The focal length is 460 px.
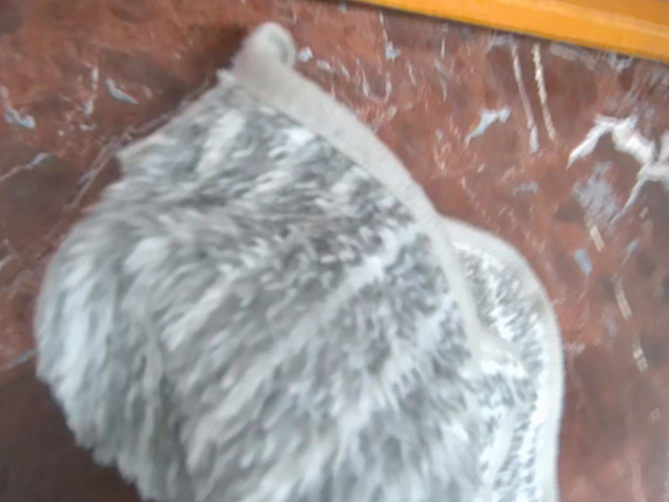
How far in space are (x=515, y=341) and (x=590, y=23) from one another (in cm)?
9.0

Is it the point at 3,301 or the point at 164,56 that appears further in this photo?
the point at 164,56

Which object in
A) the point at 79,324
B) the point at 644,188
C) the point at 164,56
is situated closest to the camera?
the point at 79,324

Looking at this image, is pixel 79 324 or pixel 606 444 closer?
pixel 79 324

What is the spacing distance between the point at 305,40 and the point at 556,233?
96mm

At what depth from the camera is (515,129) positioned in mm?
150

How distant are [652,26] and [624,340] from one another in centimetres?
9.3

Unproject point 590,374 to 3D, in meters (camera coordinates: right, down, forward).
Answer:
(0.081, 0.036, 0.143)

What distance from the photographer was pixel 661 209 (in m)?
0.170

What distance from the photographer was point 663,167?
175mm

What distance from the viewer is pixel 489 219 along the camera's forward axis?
139mm

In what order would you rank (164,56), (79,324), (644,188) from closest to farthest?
1. (79,324)
2. (164,56)
3. (644,188)

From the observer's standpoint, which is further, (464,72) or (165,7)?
(464,72)

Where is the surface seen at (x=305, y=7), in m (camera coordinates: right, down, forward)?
(-0.008, -0.062, 0.128)

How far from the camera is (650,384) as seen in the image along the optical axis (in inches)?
5.98

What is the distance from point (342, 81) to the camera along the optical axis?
0.421 feet

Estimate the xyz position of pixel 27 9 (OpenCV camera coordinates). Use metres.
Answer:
(-0.066, -0.049, 0.102)

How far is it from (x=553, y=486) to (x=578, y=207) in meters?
0.083

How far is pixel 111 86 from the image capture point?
106 mm

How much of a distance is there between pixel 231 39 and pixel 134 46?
0.076ft

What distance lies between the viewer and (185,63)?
11.3 centimetres

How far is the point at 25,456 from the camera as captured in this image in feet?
0.286

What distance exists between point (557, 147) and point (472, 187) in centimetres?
4.0
